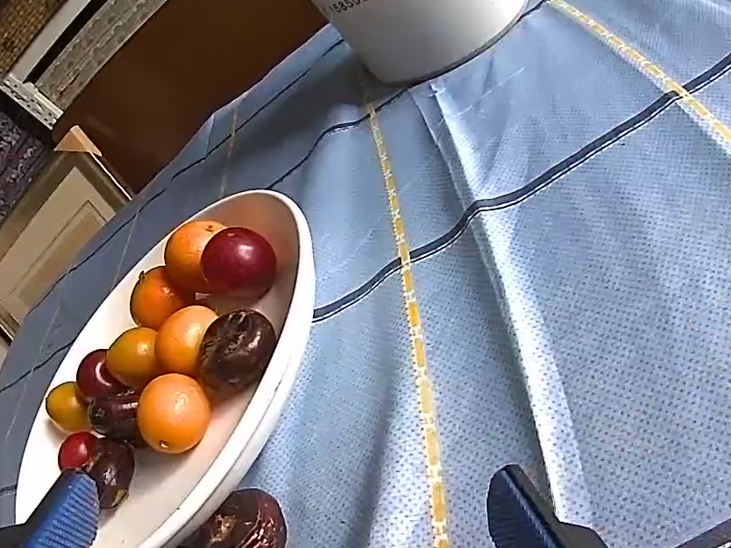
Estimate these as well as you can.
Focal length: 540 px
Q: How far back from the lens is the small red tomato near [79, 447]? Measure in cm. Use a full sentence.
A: The z-distance from the camera to the small red tomato near [79, 447] is 30.1 centimetres.
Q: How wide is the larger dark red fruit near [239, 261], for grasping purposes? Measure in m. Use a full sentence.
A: From the image, the width of the larger dark red fruit near [239, 261] is estimated at 0.040 metres.
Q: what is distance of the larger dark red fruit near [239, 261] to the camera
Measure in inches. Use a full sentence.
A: In camera coordinates, the larger dark red fruit near [239, 261] has a depth of 10.9 inches.
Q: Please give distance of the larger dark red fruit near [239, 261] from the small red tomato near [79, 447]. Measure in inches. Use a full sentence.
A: Between the larger dark red fruit near [239, 261] and the small red tomato near [79, 447], the distance is 5.9 inches.
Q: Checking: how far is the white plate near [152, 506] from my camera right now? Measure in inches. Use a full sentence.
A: The estimated depth of the white plate near [152, 506] from the camera is 10.0 inches.
